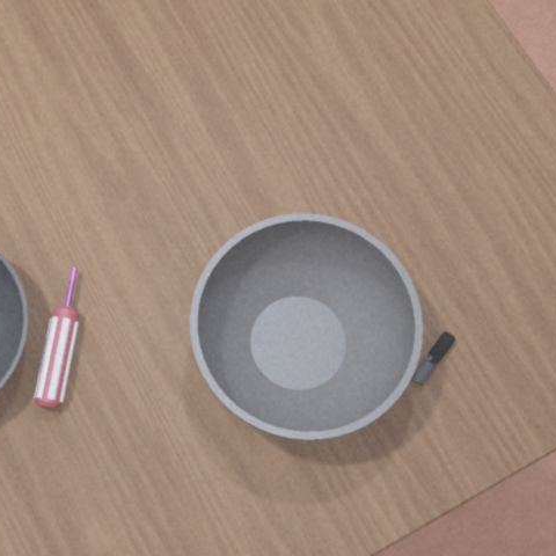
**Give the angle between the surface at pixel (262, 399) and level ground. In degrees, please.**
approximately 42 deg

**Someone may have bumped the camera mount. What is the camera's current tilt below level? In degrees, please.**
approximately 73 deg

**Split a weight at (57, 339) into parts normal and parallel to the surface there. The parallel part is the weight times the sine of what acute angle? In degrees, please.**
approximately 6 deg

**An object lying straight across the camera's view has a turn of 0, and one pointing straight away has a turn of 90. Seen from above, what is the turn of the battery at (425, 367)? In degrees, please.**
approximately 53 deg

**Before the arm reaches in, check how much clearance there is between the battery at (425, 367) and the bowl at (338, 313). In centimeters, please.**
approximately 2.8 centimeters

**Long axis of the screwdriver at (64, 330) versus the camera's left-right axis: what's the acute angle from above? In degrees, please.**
approximately 83 deg

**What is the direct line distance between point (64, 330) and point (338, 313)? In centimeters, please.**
approximately 20.3 centimeters

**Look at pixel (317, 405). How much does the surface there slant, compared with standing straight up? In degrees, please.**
approximately 49 deg

